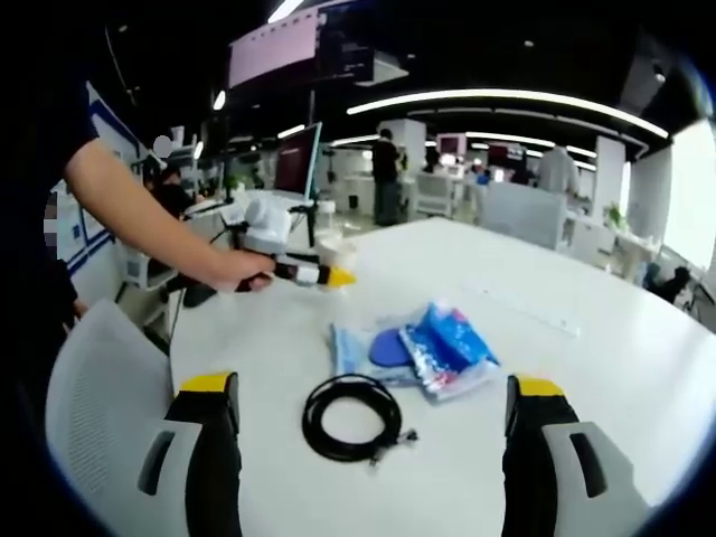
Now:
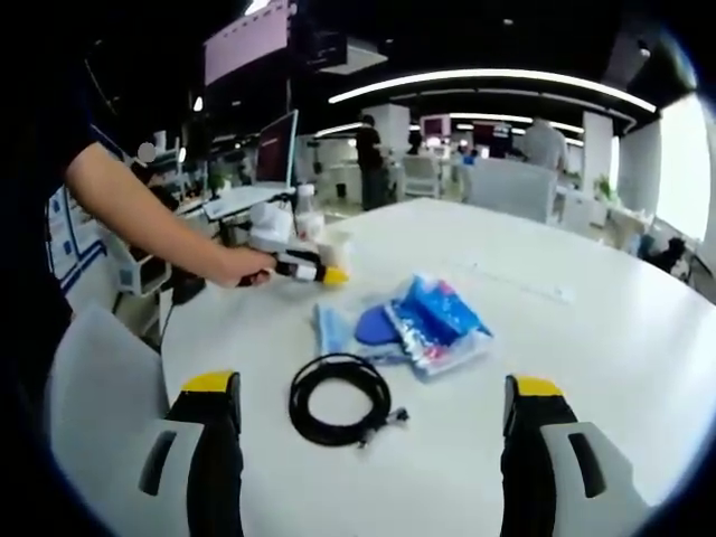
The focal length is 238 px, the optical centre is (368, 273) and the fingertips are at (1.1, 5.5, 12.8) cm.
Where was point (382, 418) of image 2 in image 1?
[392, 438]
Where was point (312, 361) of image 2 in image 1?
[328, 380]
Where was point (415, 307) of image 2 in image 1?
[429, 333]
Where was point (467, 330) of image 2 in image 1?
[477, 359]
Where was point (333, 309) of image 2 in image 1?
[349, 329]
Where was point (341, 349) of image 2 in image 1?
[356, 370]
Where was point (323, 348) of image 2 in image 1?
[339, 367]
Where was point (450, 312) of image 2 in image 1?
[461, 340]
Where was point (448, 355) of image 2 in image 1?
[457, 381]
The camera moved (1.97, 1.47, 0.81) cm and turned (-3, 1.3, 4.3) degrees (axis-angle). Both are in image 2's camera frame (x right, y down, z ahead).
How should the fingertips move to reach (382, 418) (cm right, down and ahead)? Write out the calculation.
Same point in image 1: (392, 438)
Lens distortion: too large to triangulate
Depth by eye ≈ 19.6 cm
Right of the camera ≈ 1.3 cm
Down from the camera ≈ 13.9 cm
From the fingertips = (right, down, depth) − fingertips = (1.3, 13.9, 19.6) − (1.1, 5.5, 12.8) = (0.2, 8.4, 6.8) cm
If I closed now, would that point be between the fingertips? no
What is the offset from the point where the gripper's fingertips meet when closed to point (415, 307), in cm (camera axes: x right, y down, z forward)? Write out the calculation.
Same point in image 1: (429, 333)
Lens distortion: too large to triangulate
Depth by eye ≈ 32.1 cm
Right of the camera ≈ 6.5 cm
Down from the camera ≈ 4.7 cm
From the fingertips = (right, down, depth) − fingertips = (6.5, 4.7, 32.1) − (1.1, 5.5, 12.8) = (5.4, -0.8, 19.3) cm
If I closed now, would that point be between the fingertips? no
